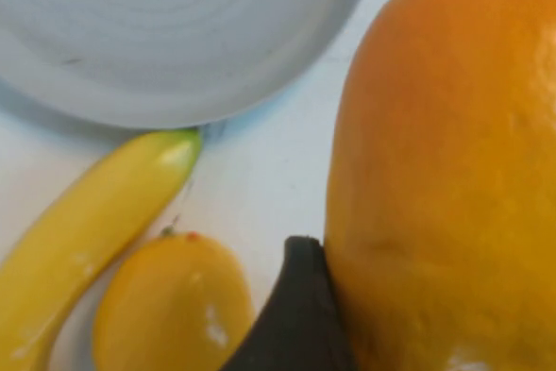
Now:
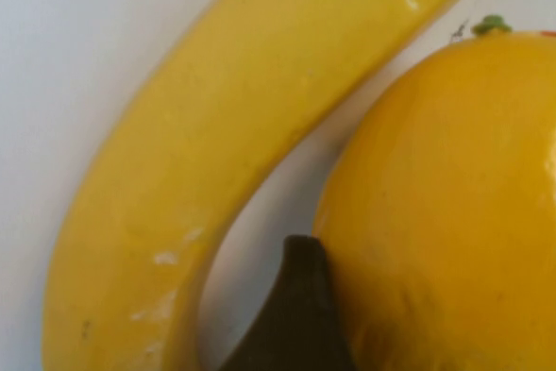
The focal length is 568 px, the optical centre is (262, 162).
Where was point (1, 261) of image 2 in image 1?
out of view
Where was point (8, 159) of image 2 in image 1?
out of view
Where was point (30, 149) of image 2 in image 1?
out of view
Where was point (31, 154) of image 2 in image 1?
out of view
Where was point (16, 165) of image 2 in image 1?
out of view
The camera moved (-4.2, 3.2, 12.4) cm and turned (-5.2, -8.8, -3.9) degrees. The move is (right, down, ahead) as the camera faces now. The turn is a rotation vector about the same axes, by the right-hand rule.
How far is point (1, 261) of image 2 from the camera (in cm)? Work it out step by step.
Match in image 1: out of view, so can't triangulate
Depth: about 17.1 cm
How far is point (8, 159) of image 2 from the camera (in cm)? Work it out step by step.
Match in image 1: out of view, so can't triangulate
Depth: about 16.5 cm
